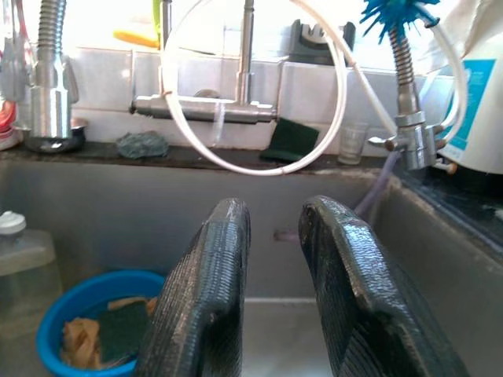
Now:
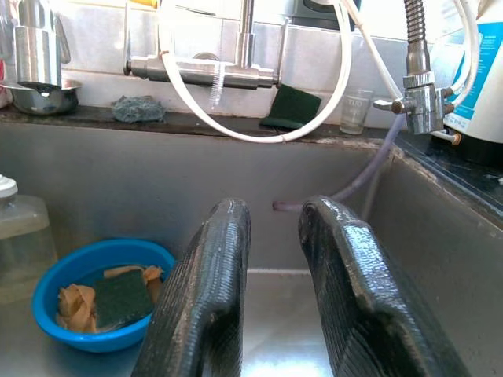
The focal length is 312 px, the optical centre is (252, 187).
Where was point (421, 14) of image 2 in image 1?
[409, 59]
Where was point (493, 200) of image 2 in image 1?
[489, 233]
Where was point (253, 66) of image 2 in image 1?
[252, 103]
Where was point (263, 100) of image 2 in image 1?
[263, 134]
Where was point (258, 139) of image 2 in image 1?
[258, 172]
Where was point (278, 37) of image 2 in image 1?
[276, 74]
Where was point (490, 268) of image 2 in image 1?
[488, 302]
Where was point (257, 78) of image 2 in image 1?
[256, 114]
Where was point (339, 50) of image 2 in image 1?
[335, 85]
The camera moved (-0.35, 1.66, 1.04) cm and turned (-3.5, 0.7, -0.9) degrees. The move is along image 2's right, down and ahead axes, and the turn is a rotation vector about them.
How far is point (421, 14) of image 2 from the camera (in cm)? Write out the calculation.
Same point in image 1: (409, 59)
Lens distortion: small
Without the rotation = (409, 59) rotated by (3.5, -0.7, 0.9) degrees = (411, 40)
Parallax in y = 40 − 14 = 26 px
Pixels from centre = 40 − 187 = -147 px
Depth = (focal length × move down − pixels from centre × move ahead) / parallax = (312 × 1.66 − (-147) × 1.04) / 26 = (517.92 − (-152.88)) / 26 = 670.8 / 26 = 25.8 cm
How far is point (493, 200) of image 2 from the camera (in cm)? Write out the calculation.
Same point in image 1: (489, 233)
Lens distortion: too large to triangulate
Depth ≈ 27.6 cm
